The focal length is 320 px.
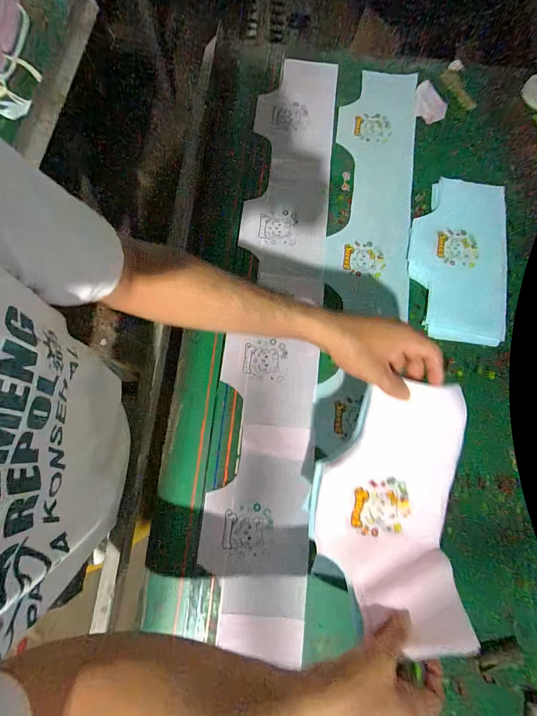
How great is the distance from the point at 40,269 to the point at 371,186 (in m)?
0.63

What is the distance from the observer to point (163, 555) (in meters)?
0.48

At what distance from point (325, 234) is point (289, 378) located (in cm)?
29.5

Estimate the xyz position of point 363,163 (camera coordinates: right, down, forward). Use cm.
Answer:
(20.3, -41.4, 68.2)

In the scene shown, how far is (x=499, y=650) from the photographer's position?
1.508 feet

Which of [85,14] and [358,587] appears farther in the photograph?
[85,14]

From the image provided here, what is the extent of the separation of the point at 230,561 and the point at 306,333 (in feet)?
1.22

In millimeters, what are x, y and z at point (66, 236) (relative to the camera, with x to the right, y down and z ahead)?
(-173, -104, 274)

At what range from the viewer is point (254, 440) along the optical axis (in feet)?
1.75

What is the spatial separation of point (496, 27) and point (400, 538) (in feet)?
3.35

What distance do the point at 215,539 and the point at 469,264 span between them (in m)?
0.65

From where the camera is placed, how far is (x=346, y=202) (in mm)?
650

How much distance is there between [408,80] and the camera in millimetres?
714

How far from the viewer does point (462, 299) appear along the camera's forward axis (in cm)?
58.4

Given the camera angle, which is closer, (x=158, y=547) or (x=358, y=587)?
(x=358, y=587)

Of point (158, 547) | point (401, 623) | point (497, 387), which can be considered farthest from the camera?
point (497, 387)

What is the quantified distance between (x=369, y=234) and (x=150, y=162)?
67.1 centimetres

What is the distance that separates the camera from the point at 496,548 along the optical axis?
0.52 m

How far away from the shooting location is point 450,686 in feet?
1.51

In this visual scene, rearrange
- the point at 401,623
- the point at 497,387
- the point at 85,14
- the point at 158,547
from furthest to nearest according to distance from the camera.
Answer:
the point at 85,14, the point at 497,387, the point at 158,547, the point at 401,623

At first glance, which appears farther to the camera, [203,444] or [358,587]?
[203,444]

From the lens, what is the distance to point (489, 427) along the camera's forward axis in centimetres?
55.9

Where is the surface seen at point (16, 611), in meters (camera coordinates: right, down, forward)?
(-0.202, 0.203, 0.256)
